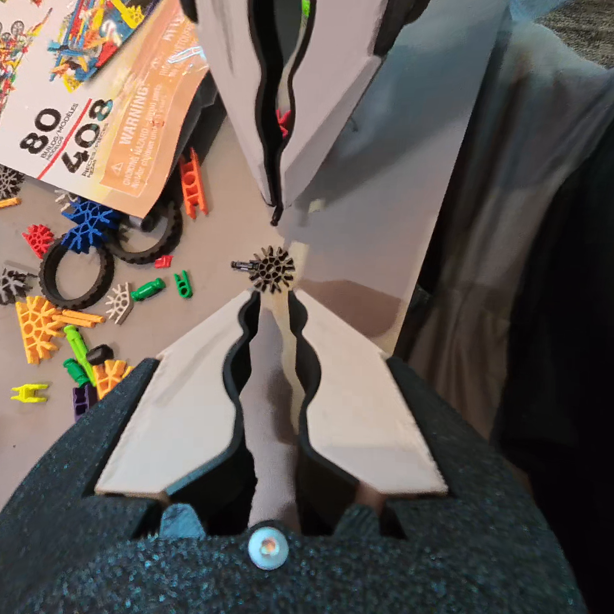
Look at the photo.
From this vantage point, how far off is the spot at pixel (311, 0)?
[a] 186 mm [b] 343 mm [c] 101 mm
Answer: [c]
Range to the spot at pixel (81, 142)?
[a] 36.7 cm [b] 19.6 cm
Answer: [b]
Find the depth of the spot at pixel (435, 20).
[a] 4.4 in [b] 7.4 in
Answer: [b]
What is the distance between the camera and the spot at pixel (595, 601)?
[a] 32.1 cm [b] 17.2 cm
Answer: [b]
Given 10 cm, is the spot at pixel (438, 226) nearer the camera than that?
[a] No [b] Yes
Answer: [a]
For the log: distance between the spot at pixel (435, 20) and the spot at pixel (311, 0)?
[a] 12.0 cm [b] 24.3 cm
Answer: [a]
